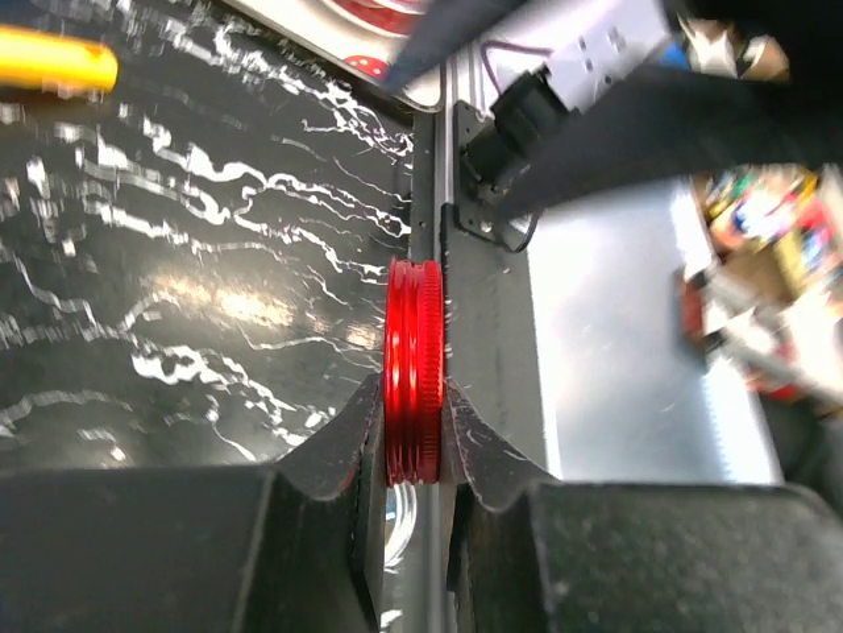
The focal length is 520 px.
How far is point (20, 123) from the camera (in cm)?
33.8
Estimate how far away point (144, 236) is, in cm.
35.6
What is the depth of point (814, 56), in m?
0.126
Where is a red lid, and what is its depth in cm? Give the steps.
Position in the image: (415, 350)
Opposite edges: (383, 373), (444, 373)
Size in the image = 444 - 383 = 61 px
Actual size ≈ 1.5 cm
Distance from the camera = focal length × actual size / size in the image = 520 × 1.5 / 61 = 12.8 cm
